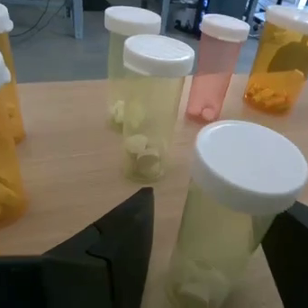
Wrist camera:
Sideways distance, fingertips to the pale yellowish bottle located at (233, 210)? In cm, please. Answer: 0.2 cm to the right.
How far is the pale yellowish bottle located at (233, 210) from me, looking through this camera? In cm, please. Answer: 6.1 cm.
